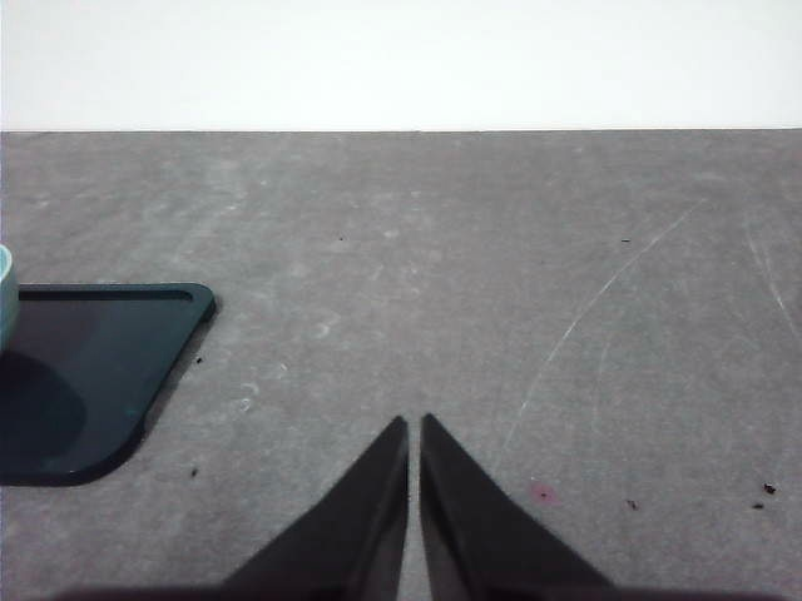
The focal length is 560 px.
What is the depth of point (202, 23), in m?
0.63
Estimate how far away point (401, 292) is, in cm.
38.9
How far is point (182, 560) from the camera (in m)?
0.23
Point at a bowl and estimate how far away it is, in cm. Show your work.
Position in the image: (9, 294)
Edge pixels: (9, 251), (9, 341)
Size in the image = 341 - 251 = 90 px
Physical size ≈ 5.1 cm
Distance from the camera = focal length * physical size / size in the image = 560 * 5.1 / 90 = 31.7 cm
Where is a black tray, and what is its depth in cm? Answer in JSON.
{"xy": [93, 351], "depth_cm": 33.5}
